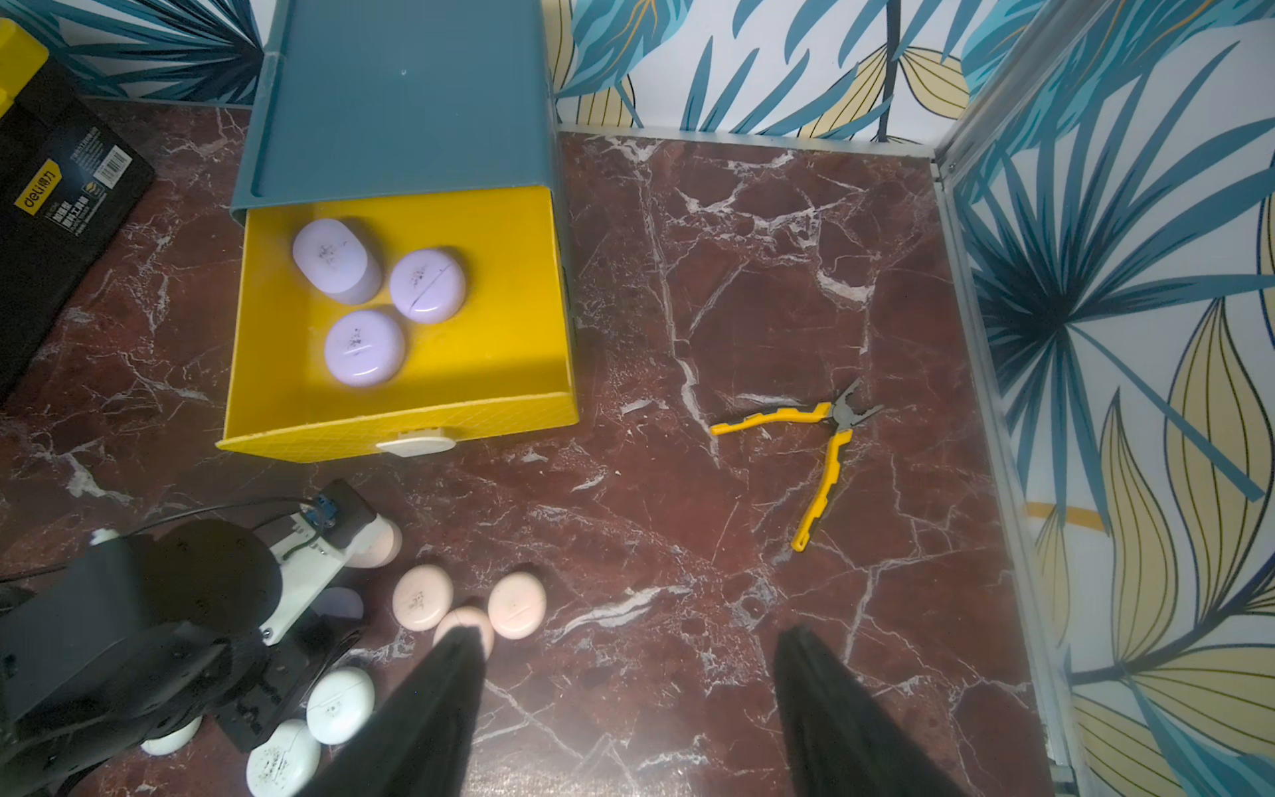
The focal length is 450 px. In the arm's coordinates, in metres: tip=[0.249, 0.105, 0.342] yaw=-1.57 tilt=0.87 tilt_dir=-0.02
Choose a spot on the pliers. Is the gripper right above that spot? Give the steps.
Pliers: at (847, 419)
Spot straight below the gripper: (620, 610)
Gap right in the image: about 0.224 m
Gap up in the image: about 0.164 m
Image right, in the arm's axes = (cos(yaw), sin(yaw)) = (cos(-1.57), sin(-1.57)) = (0.001, -1.000)
Image up, in the arm's axes = (-sin(yaw), cos(yaw)) = (1.000, 0.001)
Move = gap right * image right + gap up * image up = 0.224 * (0.001, -1.000) + 0.164 * (1.000, 0.001) = (0.164, -0.224) m
New position = tip + move = (0.249, 0.105) + (0.164, -0.224) = (0.413, -0.119) m
Length of the move = sqrt(0.164^2 + (-0.224)^2) = 0.278 m
Lined up (within 0.02 m)? 0.278 >= 0.02, so no
